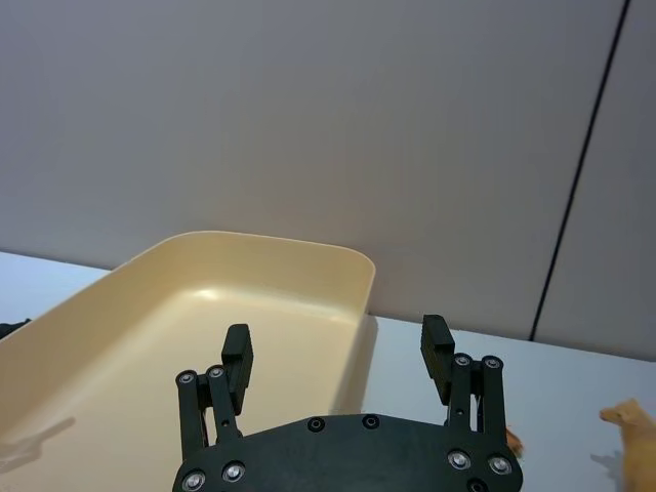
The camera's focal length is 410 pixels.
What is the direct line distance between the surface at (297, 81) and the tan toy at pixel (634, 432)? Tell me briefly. Straight line: 38.1 cm.
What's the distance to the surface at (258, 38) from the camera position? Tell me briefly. Looks like 37.5 cm.
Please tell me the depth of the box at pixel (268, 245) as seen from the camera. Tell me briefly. Around 47.2 cm.
